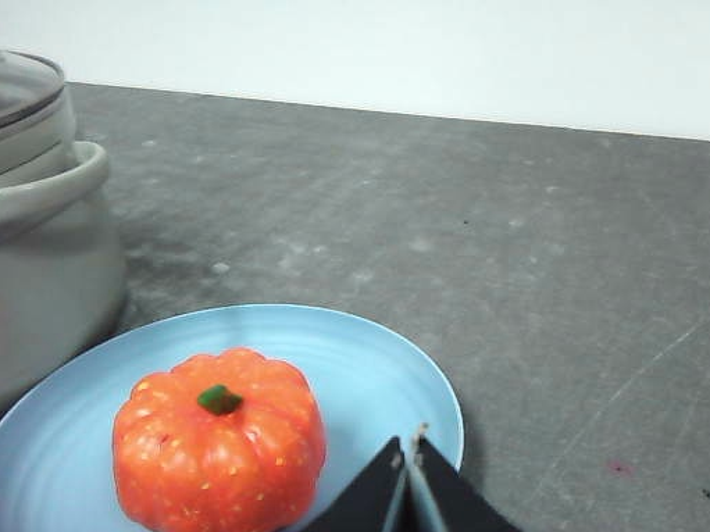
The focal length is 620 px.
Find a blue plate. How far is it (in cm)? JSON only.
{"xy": [43, 520], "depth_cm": 25.5}
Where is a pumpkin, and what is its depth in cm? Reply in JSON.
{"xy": [220, 443], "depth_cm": 22.1}
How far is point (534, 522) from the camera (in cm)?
26.2
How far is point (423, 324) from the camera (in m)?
0.383
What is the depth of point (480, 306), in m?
0.399
